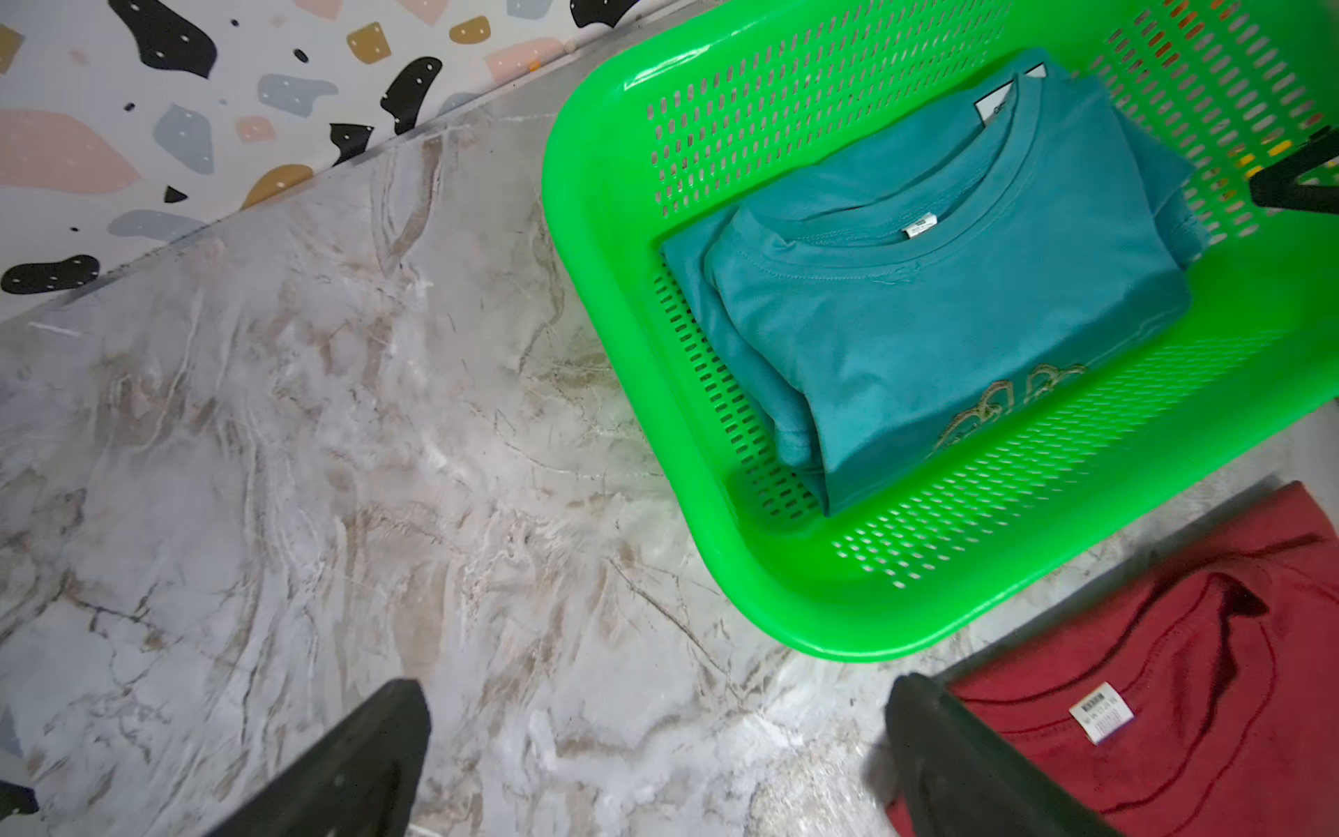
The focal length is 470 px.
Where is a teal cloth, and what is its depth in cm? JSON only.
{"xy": [872, 333], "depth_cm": 25.8}
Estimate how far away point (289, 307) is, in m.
0.29
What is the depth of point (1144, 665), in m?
0.25
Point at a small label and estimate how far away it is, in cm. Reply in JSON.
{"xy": [1099, 713], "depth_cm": 24.9}
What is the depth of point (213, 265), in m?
0.29
